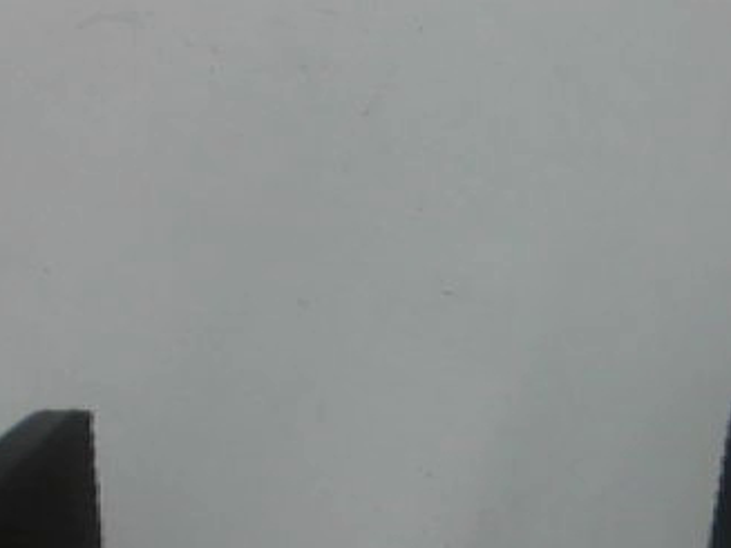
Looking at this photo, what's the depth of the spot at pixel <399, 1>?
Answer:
408 mm from the camera.
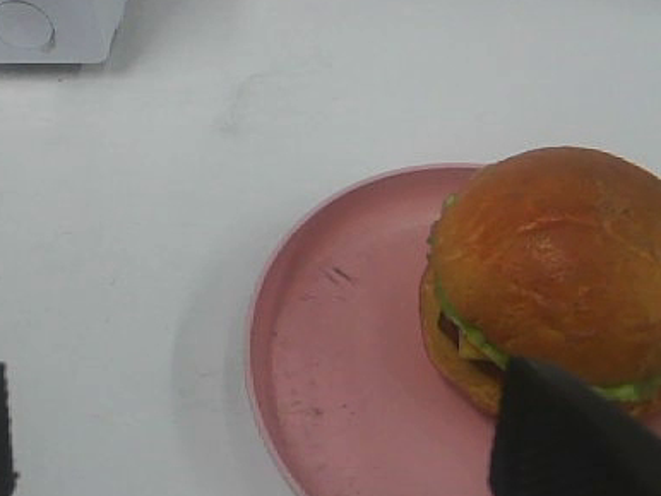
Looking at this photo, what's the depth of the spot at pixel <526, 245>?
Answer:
318 mm from the camera.
